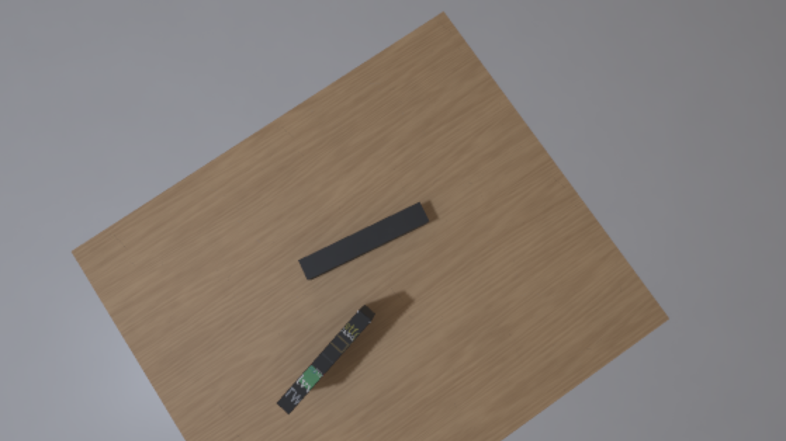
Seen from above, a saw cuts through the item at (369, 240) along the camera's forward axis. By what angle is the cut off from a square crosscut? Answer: Roughly 26 degrees
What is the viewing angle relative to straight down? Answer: Roughly 7 degrees
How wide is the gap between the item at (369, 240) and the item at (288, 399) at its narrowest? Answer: Roughly 4.6 cm
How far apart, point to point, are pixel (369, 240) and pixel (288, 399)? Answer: Roughly 16.4 cm
